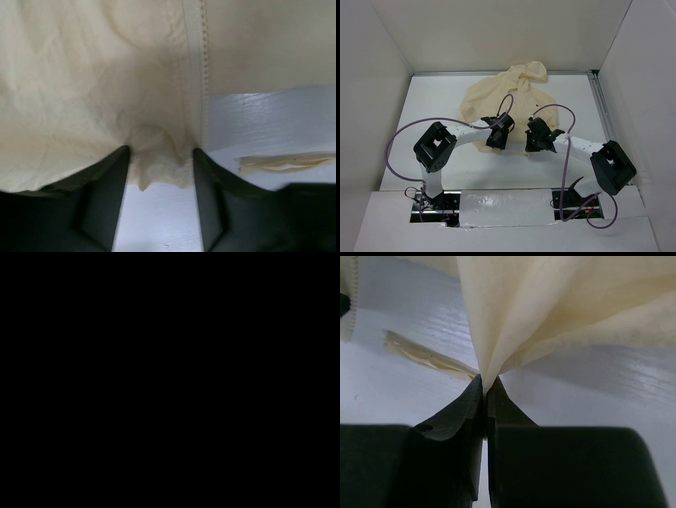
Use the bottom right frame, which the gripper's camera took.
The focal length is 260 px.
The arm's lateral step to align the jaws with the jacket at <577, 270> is 45mm to the right.
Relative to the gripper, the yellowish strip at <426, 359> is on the left.
